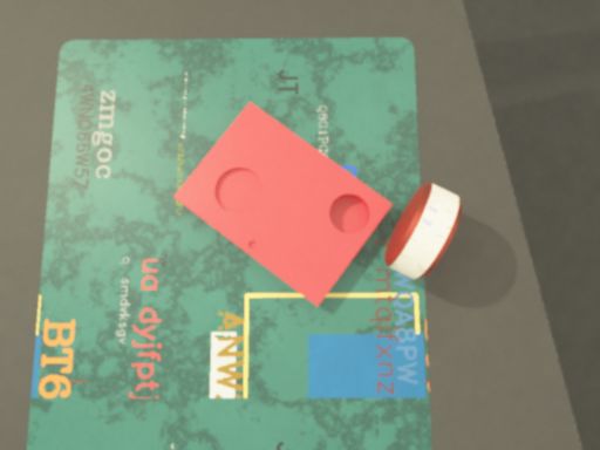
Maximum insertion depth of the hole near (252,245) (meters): 0.004
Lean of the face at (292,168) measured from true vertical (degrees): 90
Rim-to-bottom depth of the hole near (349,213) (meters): 0.016
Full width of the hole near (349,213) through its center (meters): 0.040
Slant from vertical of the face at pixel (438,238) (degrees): 78
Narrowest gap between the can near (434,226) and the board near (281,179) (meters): 0.014
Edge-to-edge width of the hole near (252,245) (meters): 0.008
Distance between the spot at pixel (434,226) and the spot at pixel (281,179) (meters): 0.155
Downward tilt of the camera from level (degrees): 82
